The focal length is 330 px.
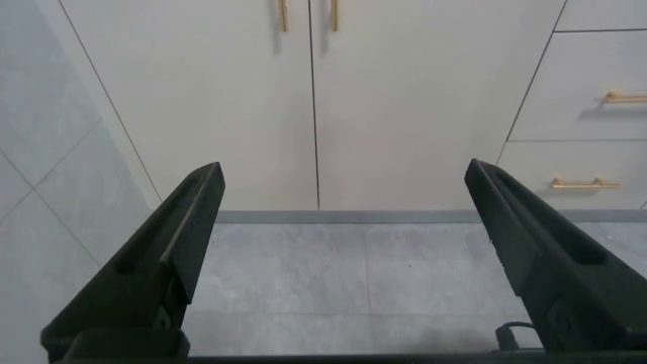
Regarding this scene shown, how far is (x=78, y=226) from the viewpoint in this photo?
0.62m

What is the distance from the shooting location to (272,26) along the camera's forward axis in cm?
54.7

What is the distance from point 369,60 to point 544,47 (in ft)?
1.00

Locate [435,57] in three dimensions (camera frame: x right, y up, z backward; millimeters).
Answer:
(203, 231, -578)

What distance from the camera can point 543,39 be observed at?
55.3 cm

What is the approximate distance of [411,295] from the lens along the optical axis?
0.81m

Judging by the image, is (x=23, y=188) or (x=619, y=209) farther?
(x=619, y=209)

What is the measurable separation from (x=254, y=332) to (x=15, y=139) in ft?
1.89

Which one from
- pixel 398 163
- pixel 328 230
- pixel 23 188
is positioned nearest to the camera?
pixel 23 188

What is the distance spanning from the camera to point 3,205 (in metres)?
0.48

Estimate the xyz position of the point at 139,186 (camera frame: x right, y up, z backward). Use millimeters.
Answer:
(-457, 0, -817)

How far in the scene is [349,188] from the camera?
0.81 meters

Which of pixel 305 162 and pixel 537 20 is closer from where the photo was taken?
pixel 537 20

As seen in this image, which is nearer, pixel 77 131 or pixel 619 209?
pixel 77 131

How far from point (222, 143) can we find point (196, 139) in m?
0.06

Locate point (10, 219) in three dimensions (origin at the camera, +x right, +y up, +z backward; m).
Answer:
(-0.469, -0.051, -0.487)

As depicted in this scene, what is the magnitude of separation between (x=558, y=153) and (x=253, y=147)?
689mm

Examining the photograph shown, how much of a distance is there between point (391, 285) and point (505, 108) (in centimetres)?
48.6

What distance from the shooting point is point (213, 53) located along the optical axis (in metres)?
0.58

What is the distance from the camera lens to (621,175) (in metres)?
0.78

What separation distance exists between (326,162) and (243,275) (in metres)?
0.38

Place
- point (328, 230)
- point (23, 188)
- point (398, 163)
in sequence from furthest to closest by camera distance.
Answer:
point (328, 230)
point (398, 163)
point (23, 188)

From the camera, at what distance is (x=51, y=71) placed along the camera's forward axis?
21.98 inches
